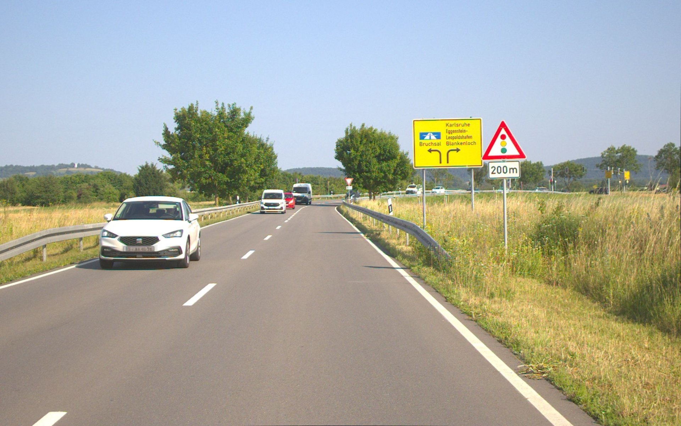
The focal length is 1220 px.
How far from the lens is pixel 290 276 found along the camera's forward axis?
2203cm

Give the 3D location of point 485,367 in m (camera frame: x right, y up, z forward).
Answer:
(1.30, -1.39, 10.70)

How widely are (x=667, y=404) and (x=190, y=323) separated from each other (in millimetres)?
6794

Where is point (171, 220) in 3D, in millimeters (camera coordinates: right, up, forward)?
(-3530, -256, 25673)

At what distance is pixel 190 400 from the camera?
356 inches

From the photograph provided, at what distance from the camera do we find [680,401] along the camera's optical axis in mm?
8852

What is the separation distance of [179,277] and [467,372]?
12.0 m

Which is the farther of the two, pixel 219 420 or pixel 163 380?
pixel 163 380

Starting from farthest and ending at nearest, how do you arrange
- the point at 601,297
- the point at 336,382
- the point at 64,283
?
1. the point at 64,283
2. the point at 601,297
3. the point at 336,382

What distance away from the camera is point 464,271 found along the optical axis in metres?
19.6

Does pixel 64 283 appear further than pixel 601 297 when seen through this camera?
Yes

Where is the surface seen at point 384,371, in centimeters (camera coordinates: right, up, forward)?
(40, -140, 1050)

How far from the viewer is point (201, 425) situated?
26.6 feet

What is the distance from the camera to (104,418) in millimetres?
8262

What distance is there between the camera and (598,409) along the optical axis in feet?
28.3

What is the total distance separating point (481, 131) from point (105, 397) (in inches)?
1395

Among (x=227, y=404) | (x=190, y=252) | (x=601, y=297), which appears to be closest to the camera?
(x=227, y=404)

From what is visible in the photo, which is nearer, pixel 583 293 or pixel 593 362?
pixel 593 362

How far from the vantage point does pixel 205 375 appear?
33.7 ft

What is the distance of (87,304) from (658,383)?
924 cm

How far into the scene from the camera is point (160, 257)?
82.5 ft

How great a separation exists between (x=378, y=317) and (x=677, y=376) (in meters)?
5.35

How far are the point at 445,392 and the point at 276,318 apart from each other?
222 inches
